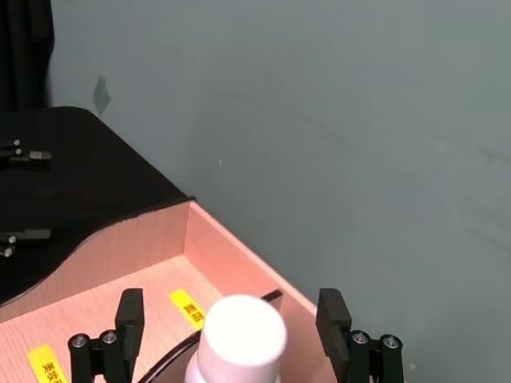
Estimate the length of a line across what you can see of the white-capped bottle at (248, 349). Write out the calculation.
True size ~ 3.4 cm
Edges: (199, 342), (283, 354)
Apparent size = sqrt((283 - 199)**2 + (354 - 342)**2) = 85 px
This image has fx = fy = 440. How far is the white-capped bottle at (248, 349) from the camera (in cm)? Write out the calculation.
Distance = focal length * true size / apparent size = 440 * 3.4 / 85 = 17.6 cm
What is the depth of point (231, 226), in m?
0.553
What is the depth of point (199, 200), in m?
0.599
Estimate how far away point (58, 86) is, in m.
0.951
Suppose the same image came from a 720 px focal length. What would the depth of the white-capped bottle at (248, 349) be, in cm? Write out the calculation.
Distance = focal length * true size / apparent size = 720 * 3.4 / 85 = 28.8 cm
